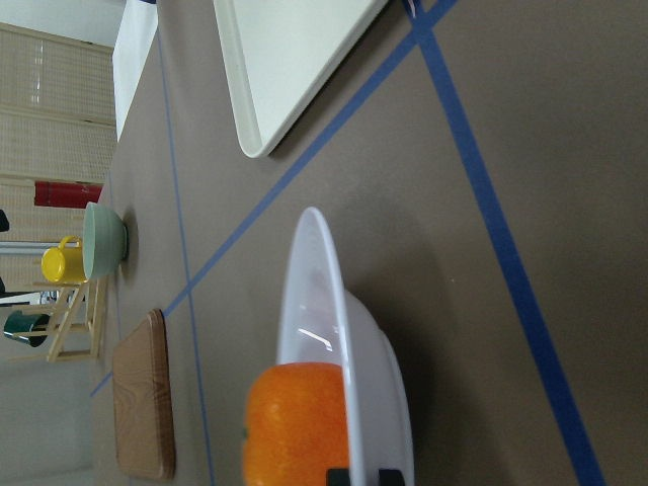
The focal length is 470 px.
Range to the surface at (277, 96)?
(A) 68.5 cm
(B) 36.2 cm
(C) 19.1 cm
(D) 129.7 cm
(B) 36.2 cm
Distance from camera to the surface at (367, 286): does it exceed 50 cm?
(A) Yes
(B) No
(B) No
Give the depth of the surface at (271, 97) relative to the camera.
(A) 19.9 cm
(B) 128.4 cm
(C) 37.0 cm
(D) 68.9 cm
(C) 37.0 cm
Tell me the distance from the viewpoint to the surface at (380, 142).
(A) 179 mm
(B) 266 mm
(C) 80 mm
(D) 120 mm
(B) 266 mm
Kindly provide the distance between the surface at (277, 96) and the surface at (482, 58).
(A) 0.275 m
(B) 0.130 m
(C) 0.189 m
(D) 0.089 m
(C) 0.189 m
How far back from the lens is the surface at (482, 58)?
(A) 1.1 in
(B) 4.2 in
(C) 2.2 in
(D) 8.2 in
(D) 8.2 in
